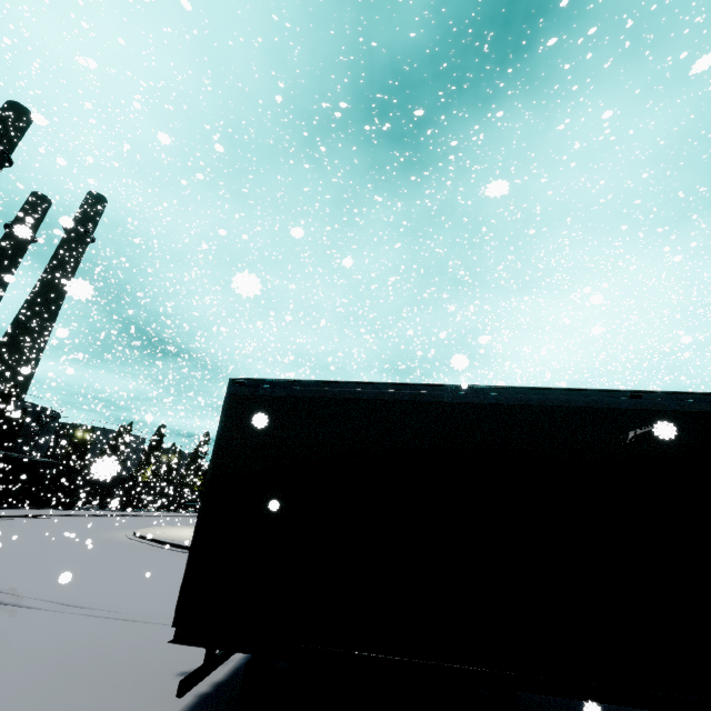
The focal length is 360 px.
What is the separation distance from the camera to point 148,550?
1761cm

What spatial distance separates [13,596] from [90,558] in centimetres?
790

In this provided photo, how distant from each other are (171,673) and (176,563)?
38.5 ft

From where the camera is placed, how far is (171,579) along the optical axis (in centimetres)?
1173

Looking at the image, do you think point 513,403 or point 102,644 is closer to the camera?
point 513,403

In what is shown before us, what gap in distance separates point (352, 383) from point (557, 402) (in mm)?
2424

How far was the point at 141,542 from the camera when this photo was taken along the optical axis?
66.8 feet

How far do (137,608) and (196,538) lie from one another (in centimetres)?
684

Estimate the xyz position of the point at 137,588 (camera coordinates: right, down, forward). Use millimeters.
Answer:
(-6280, 6695, 10227)

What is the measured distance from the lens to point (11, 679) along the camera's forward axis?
14.2 feet

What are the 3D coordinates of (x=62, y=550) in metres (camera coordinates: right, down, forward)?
(-12.79, 8.52, 15.53)

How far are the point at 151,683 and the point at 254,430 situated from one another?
138 inches

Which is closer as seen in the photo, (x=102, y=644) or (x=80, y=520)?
(x=102, y=644)

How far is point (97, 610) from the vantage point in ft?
23.1

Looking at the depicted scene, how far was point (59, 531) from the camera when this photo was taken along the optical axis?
22547 millimetres

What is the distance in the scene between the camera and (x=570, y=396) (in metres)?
4.20

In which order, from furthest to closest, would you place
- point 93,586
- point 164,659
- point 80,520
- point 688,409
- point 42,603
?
point 80,520 → point 93,586 → point 42,603 → point 164,659 → point 688,409

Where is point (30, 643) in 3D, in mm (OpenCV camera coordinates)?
(-4902, 4349, 5363)

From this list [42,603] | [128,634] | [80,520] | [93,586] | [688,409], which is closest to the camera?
[688,409]

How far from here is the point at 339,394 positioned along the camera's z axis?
4469 mm

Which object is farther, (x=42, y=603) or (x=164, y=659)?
(x=42, y=603)

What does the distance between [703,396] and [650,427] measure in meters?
0.77

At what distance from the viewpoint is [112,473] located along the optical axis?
179 cm
